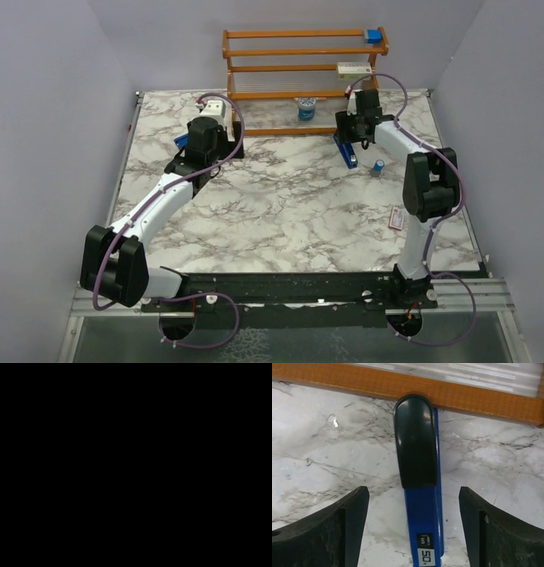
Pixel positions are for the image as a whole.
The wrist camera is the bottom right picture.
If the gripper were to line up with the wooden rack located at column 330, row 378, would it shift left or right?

left

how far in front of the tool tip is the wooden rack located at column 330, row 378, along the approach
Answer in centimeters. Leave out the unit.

8.1

